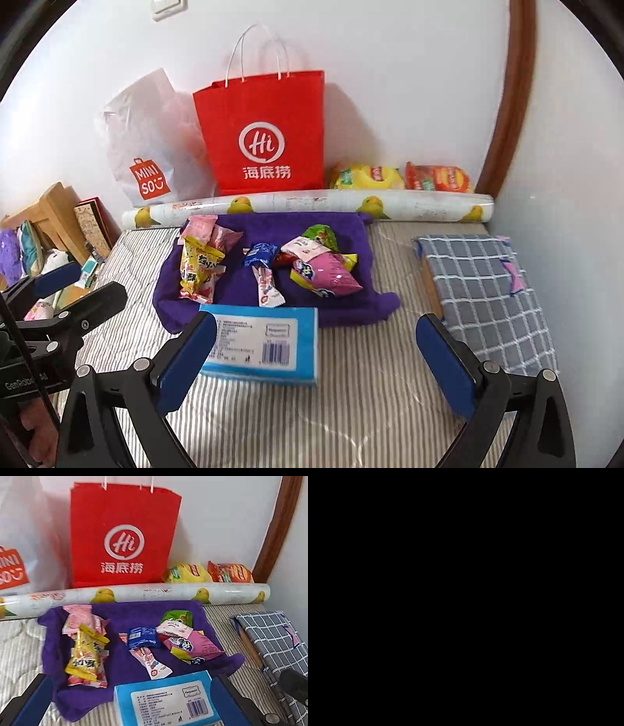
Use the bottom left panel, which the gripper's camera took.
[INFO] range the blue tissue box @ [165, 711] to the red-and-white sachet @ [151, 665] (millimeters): 114
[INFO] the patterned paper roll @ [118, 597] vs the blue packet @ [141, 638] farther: patterned paper roll
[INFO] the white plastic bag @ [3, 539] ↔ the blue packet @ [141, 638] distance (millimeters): 325
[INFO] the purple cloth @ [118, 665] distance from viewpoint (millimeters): 355
